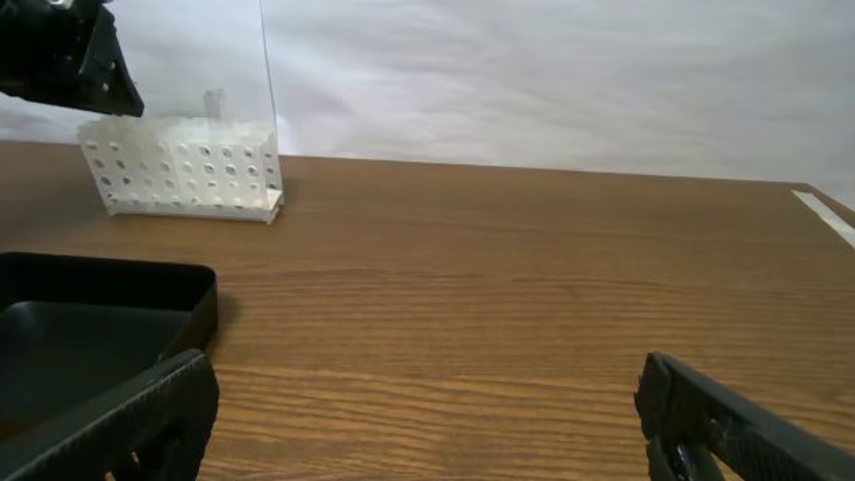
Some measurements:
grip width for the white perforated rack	10.2 centimeters
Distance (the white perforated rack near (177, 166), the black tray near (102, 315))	17.2 centimeters
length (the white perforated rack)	19.3 centimeters
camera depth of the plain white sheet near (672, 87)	57.0 centimeters
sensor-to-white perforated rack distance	44.6 centimeters
